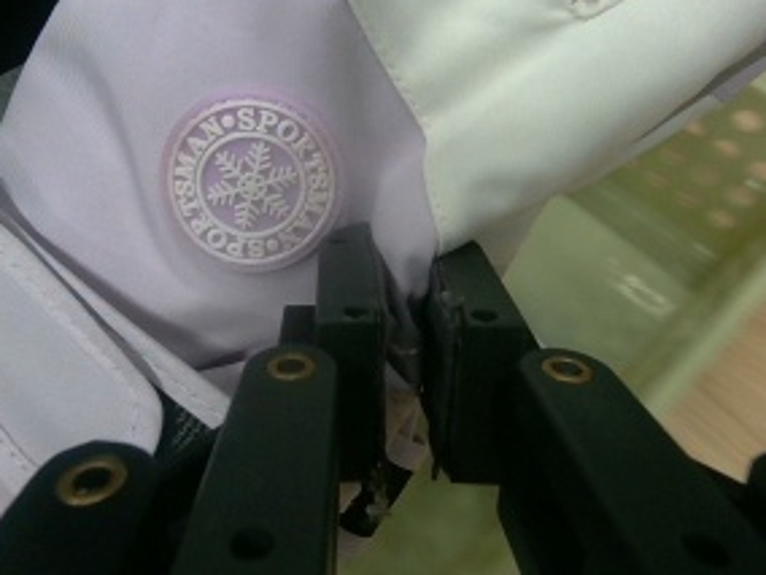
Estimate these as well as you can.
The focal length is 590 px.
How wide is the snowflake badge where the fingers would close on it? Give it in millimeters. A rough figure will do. about 27 mm
